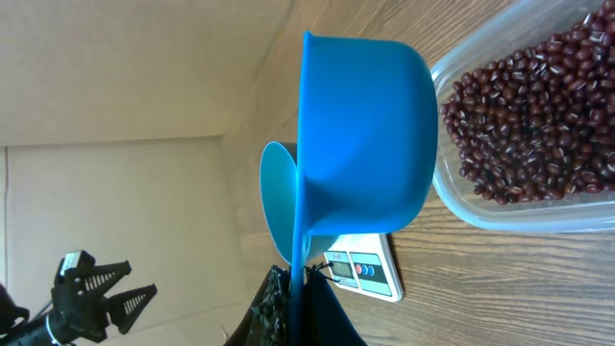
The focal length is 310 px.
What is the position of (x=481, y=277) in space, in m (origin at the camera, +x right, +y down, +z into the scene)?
(0.158, 0.094, 0.276)

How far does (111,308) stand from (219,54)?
1.614ft

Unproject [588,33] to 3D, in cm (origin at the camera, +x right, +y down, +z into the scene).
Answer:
(14.8, -7.2, 16.1)

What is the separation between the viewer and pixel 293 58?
1.809ft

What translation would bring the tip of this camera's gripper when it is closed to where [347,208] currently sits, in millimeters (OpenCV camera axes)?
(13, -24, 0)

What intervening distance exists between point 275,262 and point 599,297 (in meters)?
0.660

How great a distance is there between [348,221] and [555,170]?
159 millimetres

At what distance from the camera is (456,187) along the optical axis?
21.5 cm

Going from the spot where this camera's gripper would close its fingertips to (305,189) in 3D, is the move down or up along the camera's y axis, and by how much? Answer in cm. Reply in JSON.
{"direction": "up", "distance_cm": 3.0}

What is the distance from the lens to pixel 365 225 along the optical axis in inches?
3.96

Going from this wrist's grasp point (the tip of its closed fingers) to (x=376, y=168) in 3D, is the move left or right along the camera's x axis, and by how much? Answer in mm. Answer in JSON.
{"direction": "right", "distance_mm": 21}

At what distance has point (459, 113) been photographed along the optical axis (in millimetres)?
216

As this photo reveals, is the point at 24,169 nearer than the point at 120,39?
No

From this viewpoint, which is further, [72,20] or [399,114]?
[72,20]

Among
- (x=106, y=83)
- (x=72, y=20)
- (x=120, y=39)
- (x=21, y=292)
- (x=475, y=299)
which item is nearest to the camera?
(x=475, y=299)

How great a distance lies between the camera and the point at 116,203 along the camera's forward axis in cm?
88.5

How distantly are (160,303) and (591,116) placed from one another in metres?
1.028

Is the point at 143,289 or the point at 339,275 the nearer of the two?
the point at 339,275

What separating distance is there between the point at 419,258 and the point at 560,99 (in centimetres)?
21.4

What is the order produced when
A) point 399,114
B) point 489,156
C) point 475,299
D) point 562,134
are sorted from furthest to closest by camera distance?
point 475,299 → point 489,156 → point 562,134 → point 399,114

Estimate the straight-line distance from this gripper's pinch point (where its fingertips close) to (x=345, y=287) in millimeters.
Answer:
407

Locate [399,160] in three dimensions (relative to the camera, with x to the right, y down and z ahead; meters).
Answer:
(0.028, -0.003, 0.093)

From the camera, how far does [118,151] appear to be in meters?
0.904

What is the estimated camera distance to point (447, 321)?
0.319 meters

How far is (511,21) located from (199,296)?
1030mm

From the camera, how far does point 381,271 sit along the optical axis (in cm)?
37.6

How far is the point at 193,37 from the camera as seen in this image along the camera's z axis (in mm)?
557
